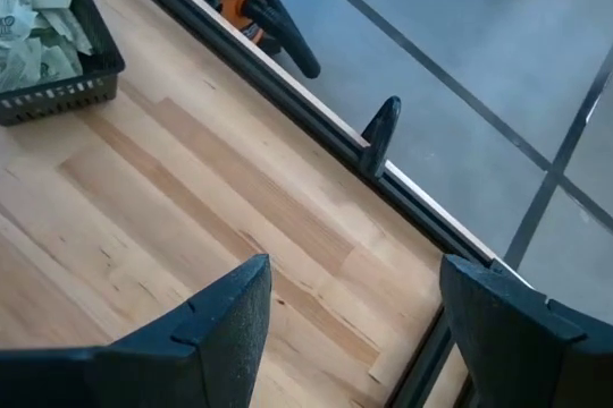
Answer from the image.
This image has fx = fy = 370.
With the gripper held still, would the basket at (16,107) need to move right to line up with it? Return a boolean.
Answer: true
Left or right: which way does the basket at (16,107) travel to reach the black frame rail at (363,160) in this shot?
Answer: right
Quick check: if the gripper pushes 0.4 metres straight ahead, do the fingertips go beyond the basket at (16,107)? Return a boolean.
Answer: true
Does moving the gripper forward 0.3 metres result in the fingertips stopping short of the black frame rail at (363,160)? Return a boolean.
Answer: false
